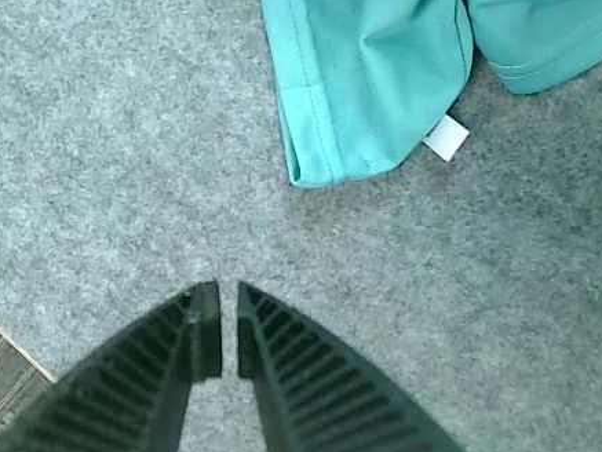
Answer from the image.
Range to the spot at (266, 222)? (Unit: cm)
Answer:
26.0cm or so.
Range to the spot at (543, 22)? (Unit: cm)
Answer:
22.9cm or so.
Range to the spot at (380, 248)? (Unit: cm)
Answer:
25.9cm or so.
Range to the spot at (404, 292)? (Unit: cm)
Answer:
26.1cm or so.
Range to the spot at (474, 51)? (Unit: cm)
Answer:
24.4cm or so.
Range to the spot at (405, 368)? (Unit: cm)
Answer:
26.7cm or so.
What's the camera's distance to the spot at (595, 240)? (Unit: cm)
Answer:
It's 25.4cm away.
